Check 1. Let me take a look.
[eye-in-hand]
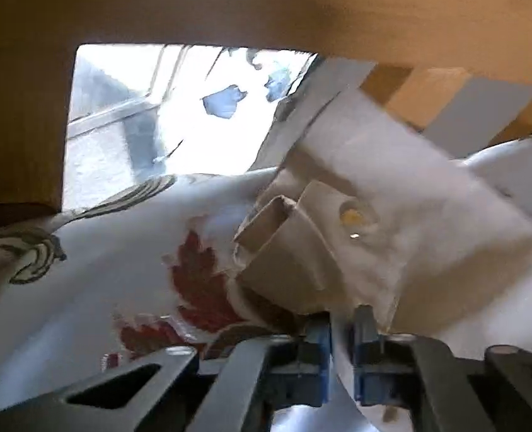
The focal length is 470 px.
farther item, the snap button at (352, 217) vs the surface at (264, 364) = The snap button at (352, 217).
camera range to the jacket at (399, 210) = 201 millimeters.
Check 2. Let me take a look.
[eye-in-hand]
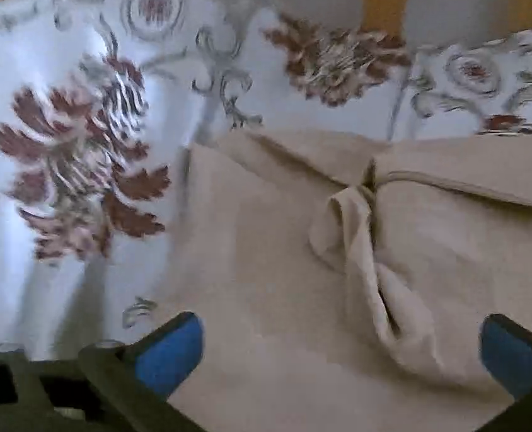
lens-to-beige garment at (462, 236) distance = 253 millimeters.
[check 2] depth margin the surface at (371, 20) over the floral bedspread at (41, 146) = 207 millimeters.
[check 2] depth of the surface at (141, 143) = 338 millimeters.
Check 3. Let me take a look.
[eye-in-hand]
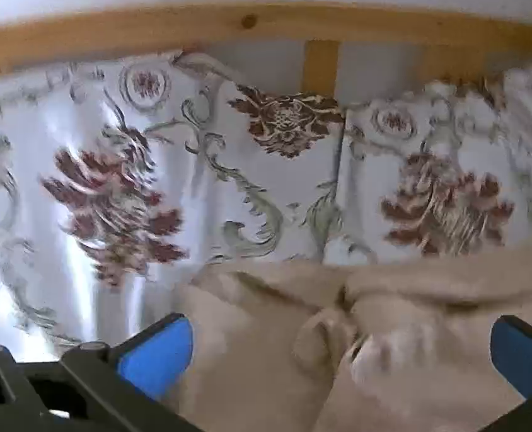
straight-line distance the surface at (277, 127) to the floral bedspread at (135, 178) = 223 millimeters.
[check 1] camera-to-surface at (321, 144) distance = 191 millimeters.
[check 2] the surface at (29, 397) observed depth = 76 millimeters.
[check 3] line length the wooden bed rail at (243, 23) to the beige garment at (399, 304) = 432 millimeters.
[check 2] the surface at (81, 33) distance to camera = 347 millimeters.
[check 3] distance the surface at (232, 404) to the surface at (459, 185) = 354 millimeters.
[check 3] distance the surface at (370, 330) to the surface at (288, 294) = 87 millimeters.
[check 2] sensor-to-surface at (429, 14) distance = 490 millimeters.
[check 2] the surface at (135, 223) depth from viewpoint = 309 millimeters.
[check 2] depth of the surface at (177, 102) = 370 millimeters.
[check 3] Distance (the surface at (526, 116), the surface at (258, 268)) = 444 millimeters.
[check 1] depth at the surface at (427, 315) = 181 millimeters.
